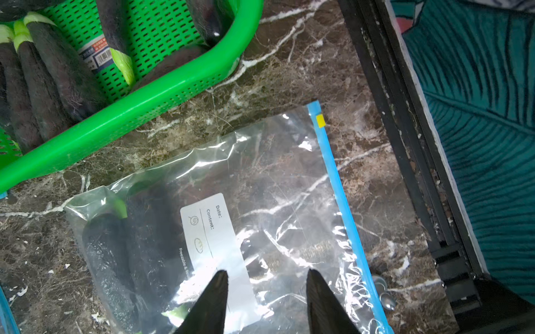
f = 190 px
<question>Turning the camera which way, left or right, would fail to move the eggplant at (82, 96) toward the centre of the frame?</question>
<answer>right</answer>
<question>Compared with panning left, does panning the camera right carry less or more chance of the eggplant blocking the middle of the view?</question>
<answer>less</answer>
